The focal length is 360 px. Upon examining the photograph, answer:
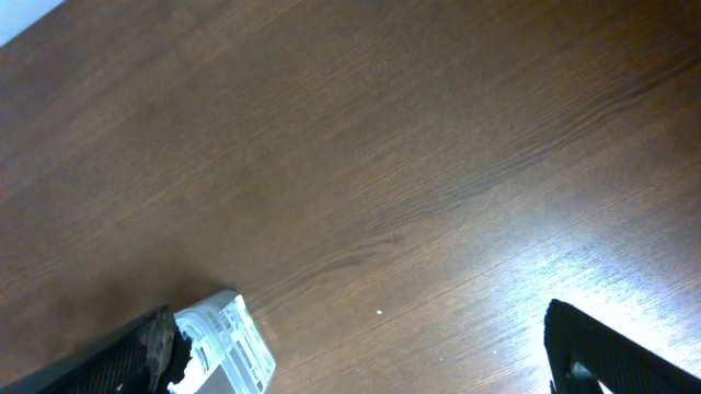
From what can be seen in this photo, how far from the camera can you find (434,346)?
392 mm

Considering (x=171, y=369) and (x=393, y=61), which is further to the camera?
(x=393, y=61)

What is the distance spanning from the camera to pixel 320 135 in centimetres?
38.9

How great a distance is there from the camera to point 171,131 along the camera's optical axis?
15.85 inches

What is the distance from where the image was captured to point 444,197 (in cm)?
38.1

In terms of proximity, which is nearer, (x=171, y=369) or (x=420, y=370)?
(x=171, y=369)

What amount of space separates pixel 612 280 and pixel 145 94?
55.3 cm

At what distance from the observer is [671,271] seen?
0.367 m

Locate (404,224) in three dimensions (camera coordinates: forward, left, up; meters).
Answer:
(0.387, -0.062, -0.032)

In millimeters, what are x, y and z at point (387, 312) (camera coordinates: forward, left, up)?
(394, -44, -130)

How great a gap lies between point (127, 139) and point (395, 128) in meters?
0.307

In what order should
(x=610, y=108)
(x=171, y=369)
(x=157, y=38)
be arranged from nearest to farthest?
(x=171, y=369) → (x=610, y=108) → (x=157, y=38)

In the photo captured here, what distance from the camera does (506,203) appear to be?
0.376 m

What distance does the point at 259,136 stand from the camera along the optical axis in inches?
15.54

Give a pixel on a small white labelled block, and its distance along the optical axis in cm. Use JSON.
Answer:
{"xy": [225, 345], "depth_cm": 32.2}

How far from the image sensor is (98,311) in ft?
1.386

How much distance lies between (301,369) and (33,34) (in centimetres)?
49.8

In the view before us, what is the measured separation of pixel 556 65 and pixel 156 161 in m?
0.449
